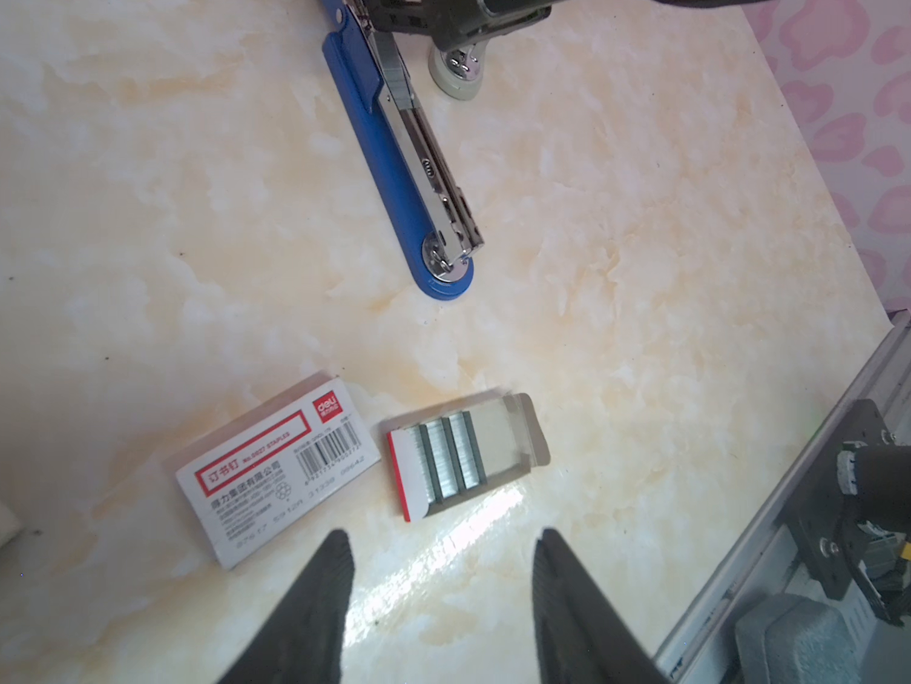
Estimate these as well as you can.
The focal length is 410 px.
Estimate how much forward motion is left before the fingertips draw level with the white box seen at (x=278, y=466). Use inches.
2.4 in
Report the distance the staples lies ahead of the fingertips along the gripper's heading. Use inches.
3.7 in
